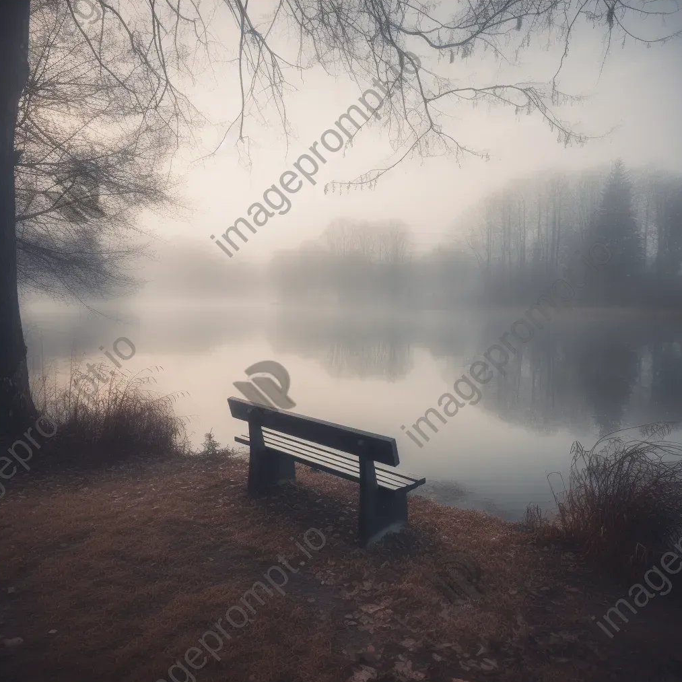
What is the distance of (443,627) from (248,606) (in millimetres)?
1086

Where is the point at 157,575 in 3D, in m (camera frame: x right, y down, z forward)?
(-1.16, 1.49, 3.20)

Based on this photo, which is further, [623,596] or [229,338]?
[229,338]

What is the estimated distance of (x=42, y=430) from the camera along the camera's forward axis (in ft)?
19.0

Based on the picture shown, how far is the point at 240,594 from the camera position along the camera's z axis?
2992 millimetres

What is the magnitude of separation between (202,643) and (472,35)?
15.4 ft

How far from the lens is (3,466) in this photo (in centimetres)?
517

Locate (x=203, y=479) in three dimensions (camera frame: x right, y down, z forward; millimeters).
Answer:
(-1411, 1419, 5195)

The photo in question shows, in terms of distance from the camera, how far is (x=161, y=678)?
7.56 ft

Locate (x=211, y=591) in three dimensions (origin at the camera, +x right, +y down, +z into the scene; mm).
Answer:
(-769, 1489, 3005)

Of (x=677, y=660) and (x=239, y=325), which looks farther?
(x=239, y=325)

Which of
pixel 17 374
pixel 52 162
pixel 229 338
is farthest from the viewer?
pixel 229 338

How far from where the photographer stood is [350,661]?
247cm

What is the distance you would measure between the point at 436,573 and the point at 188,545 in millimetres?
1757

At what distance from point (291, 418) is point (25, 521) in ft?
7.45

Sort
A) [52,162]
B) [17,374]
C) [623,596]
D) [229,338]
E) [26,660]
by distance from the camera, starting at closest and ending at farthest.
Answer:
[26,660] < [623,596] < [17,374] < [52,162] < [229,338]

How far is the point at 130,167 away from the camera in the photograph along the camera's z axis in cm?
784

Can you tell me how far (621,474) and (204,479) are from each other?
12.4ft

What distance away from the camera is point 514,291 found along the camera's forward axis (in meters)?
45.4

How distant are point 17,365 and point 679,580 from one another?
6.35m

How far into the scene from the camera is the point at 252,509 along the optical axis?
14.1 feet

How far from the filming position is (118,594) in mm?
2982
